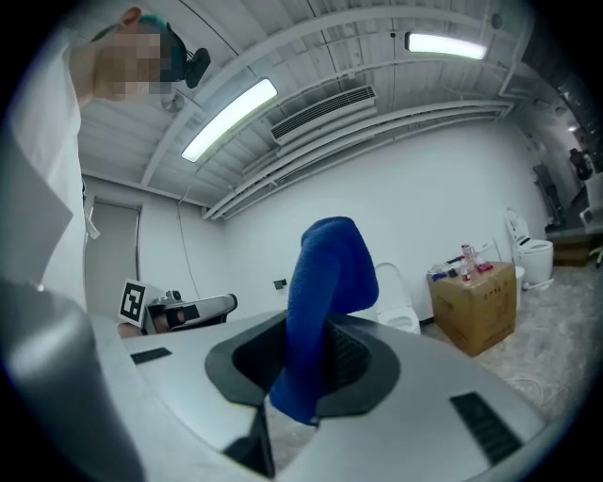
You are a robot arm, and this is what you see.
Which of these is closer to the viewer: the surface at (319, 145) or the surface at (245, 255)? the surface at (319, 145)
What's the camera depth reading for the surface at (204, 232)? 2.36 m
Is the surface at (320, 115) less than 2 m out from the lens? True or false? true
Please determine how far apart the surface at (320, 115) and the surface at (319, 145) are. 0.36 m
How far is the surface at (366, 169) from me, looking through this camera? 1.76 m
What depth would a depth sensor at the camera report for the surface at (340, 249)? 0.10 m
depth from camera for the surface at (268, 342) 0.07 m
